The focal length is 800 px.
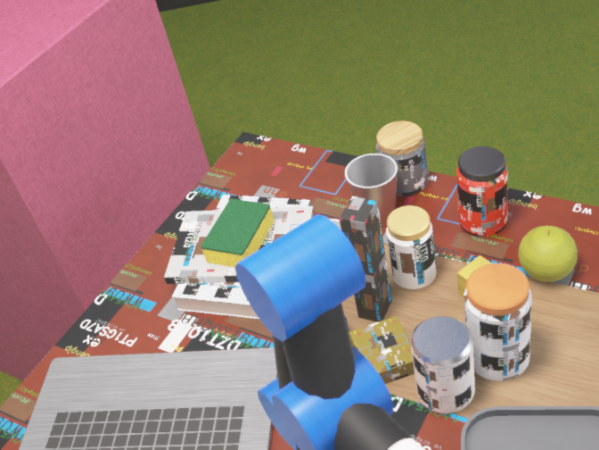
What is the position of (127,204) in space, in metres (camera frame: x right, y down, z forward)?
(-0.377, -0.046, 1.769)

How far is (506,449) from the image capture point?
37.48 inches

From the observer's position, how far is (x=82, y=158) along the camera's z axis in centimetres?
161.7

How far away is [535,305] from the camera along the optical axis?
43.38 inches

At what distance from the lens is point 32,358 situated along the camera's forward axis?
2.12 metres

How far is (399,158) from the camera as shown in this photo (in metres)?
1.25

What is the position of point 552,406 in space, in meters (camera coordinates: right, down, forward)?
(0.308, 0.221, 0.967)

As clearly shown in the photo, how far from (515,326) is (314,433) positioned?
0.39m

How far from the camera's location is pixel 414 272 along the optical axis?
44.50 inches

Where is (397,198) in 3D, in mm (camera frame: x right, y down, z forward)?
(162, -43, 1310)

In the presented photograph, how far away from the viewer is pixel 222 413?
1.05 meters

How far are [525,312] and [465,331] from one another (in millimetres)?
74

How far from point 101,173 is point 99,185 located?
25mm

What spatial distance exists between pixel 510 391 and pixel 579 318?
153 mm

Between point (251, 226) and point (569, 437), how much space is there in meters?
0.53

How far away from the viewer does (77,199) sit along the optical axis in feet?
5.36

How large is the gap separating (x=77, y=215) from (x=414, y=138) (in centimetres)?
75.4

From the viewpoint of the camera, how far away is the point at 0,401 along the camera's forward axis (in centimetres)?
226.6
